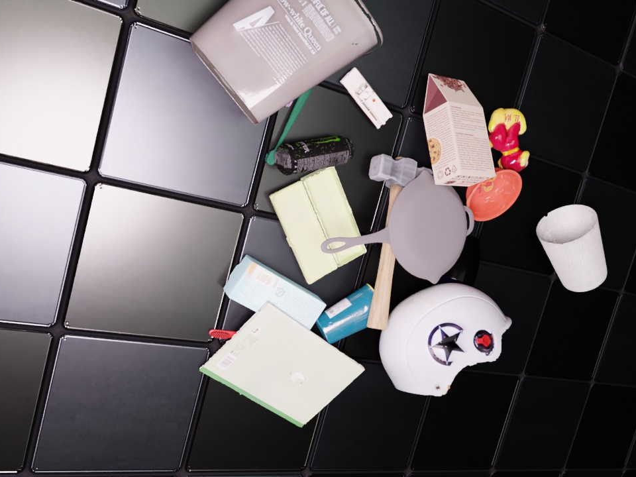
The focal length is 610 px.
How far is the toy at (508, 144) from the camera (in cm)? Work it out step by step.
Edges: (506, 108), (512, 170)
True size ≈ 12.9 cm
Apparent size = √((512 − 506)² + (170 − 108)²) = 62 px
Distance = focal length × true size / apparent size = 610 × 12.9 / 62 = 126.9 cm
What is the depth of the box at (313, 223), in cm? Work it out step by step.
Edges: (302, 177), (340, 267)
True size ≈ 17.9 cm
Apparent size = √((340 − 302)² + (267 − 177)²) = 98 px
Distance = focal length × true size / apparent size = 610 × 17.9 / 98 = 111.4 cm
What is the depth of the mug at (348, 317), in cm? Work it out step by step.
Edges: (317, 327), (373, 291)
True size ≈ 12.7 cm
Apparent size = √((373 − 317)² + (327 − 291)²) = 67 px
Distance = focal length × true size / apparent size = 610 × 12.7 / 67 = 115.6 cm
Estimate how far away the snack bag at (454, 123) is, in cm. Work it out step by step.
Edges: (446, 76), (466, 186)
True size ≈ 21.2 cm
Apparent size = √((466 − 446)² + (186 − 76)²) = 112 px
Distance = focal length × true size / apparent size = 610 × 21.2 / 112 = 115.5 cm
